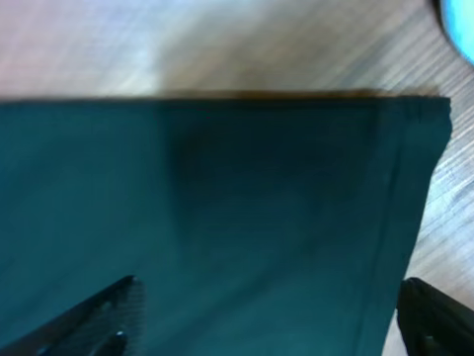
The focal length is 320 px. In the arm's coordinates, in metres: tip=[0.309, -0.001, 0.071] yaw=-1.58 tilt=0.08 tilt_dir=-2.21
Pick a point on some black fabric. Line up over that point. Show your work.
Black fabric: at (244, 201)
Going straight down, the gripper lands at: (261, 174)
Gap right in the picture ~ -0.009 m
Gap up in the picture ~ -0.016 m
Picture right, in the arm's axes = (cos(yaw), sin(yaw)) = (cos(-1.58), sin(-1.58)) = (-0.009, -1.000)
Picture up, in the arm's axes = (-sin(yaw), cos(yaw)) = (1.000, -0.009)
Move = gap right * picture right + gap up * picture up = -0.009 * (-0.009, -1.000) + (-0.016) * (1.000, -0.009) = (-0.016, 0.009) m
New position = tip + move = (0.309, -0.001) + (-0.016, 0.009) = (0.293, 0.008) m
Length of the move = sqrt((-0.016)**2 + 0.009**2) = 0.018 m
Already lined up (within 0.02 m)? 0.018 < 0.02, so yes
